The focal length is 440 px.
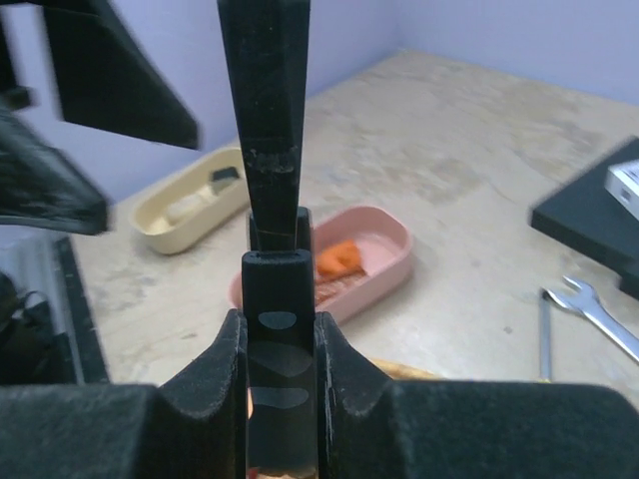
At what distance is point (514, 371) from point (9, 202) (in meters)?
0.36

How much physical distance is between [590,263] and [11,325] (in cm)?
56.7

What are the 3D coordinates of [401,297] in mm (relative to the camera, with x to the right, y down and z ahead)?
(80, 57, 433)

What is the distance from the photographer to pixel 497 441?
3.2cm

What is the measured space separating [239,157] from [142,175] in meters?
0.19

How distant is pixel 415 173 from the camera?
0.57 meters

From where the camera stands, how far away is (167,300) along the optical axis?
1.644 ft

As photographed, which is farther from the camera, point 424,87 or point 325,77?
point 325,77

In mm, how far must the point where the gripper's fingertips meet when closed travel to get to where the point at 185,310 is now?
369

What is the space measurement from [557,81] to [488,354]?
0.47 m

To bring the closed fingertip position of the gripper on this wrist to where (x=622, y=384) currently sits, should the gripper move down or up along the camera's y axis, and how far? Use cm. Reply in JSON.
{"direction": "down", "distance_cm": 8.0}

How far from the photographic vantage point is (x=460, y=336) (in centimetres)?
38.9

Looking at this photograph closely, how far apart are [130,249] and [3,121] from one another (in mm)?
508

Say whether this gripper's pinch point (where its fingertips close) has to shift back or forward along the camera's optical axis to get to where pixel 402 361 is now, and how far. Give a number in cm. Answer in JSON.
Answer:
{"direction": "forward", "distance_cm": 23.6}

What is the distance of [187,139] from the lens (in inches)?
7.63

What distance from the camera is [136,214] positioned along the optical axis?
0.58 meters

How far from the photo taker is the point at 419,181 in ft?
1.83

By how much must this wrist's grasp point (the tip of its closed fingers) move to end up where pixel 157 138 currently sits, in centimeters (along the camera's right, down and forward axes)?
(-6.3, -7.5, 4.9)

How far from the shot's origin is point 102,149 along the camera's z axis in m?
0.66

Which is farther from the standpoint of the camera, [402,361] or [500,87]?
[500,87]

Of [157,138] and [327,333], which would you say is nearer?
[327,333]

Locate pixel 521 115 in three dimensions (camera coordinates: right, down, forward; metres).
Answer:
(0.274, -0.169, 0.610)

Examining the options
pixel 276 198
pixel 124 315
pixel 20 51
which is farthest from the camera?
pixel 20 51

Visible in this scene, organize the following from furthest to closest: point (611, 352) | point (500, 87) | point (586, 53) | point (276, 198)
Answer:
point (500, 87) > point (586, 53) > point (611, 352) > point (276, 198)

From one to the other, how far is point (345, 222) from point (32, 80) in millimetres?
476

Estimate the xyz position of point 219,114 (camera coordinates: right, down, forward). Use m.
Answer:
(-0.174, -0.215, 0.737)

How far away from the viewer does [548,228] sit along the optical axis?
44.2cm
